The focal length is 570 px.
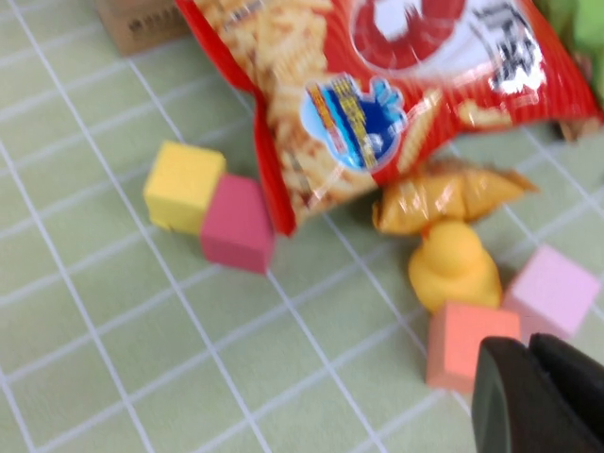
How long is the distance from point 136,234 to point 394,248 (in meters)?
0.15

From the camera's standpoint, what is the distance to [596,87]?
0.34m

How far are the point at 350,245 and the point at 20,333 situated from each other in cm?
18.9

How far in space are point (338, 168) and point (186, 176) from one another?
0.08 metres

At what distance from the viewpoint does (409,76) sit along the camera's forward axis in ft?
1.01

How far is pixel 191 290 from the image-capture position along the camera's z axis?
1.063 feet

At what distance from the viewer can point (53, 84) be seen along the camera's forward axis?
0.39 meters

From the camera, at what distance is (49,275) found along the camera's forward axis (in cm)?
32.5

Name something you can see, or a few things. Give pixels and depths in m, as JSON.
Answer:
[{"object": "orange block", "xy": [467, 342], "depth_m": 0.284}, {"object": "light pink block", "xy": [554, 287], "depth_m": 0.296}, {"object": "duck", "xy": [454, 263], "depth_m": 0.304}, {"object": "red bag", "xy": [378, 86], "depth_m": 0.306}]

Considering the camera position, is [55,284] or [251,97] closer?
[55,284]

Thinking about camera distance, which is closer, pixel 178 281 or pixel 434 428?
pixel 434 428

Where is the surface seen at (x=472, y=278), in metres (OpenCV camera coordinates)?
(0.094, 0.024, 0.310)

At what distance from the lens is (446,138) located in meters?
0.32

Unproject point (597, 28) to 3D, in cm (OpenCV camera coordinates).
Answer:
(17.8, -12.3, 34.2)

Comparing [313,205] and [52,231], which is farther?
[52,231]

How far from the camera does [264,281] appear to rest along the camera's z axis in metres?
0.33

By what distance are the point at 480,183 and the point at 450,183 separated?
1.6 centimetres

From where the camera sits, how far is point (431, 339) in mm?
310
